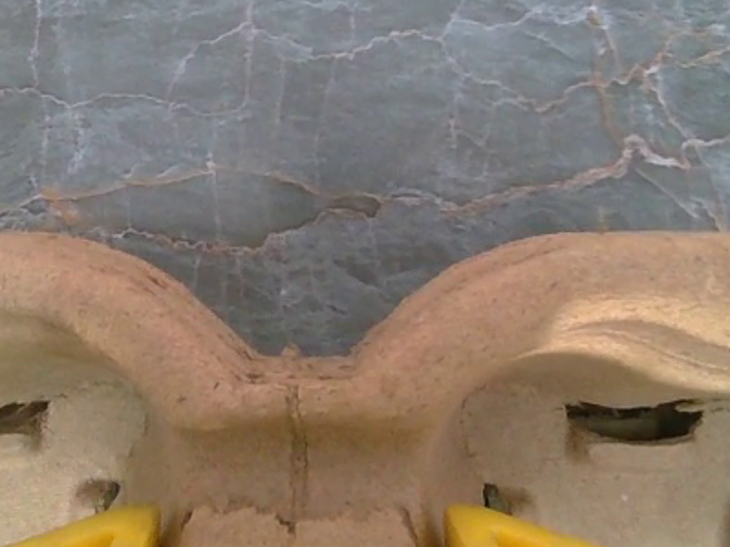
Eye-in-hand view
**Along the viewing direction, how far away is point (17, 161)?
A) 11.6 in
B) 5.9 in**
B) 5.9 in

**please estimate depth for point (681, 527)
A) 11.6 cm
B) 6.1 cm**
A) 11.6 cm

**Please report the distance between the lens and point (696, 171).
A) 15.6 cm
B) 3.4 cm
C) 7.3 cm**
A) 15.6 cm

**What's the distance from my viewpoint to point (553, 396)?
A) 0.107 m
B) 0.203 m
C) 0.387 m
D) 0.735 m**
A) 0.107 m

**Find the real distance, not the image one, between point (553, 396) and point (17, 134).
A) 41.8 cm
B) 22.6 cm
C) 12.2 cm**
C) 12.2 cm

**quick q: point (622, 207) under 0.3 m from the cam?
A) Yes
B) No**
A) Yes

